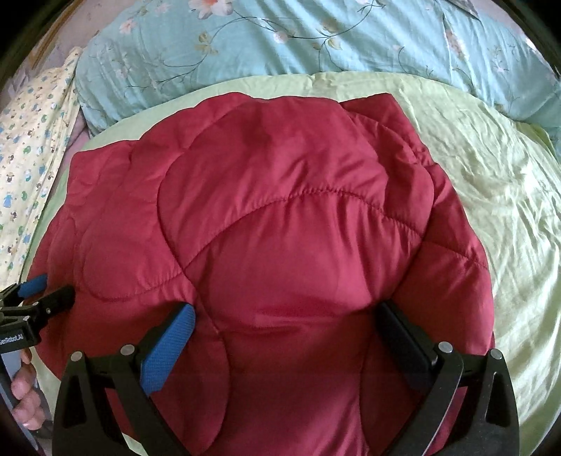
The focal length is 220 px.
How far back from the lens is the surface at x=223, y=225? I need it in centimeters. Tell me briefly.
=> The camera is 10.7 cm from the surface at x=223, y=225.
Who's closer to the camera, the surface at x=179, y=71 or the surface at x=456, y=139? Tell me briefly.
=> Should be the surface at x=456, y=139.
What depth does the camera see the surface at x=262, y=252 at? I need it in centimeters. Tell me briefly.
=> 9.9 cm.
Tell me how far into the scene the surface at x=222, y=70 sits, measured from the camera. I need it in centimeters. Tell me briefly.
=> Somewhere near 35.0 cm.
